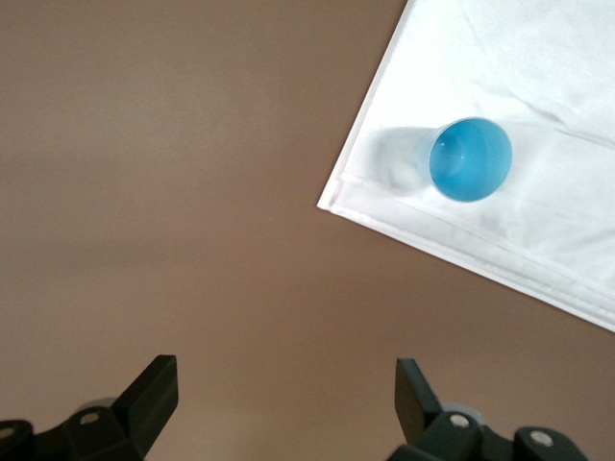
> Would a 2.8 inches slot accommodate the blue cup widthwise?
Nope.
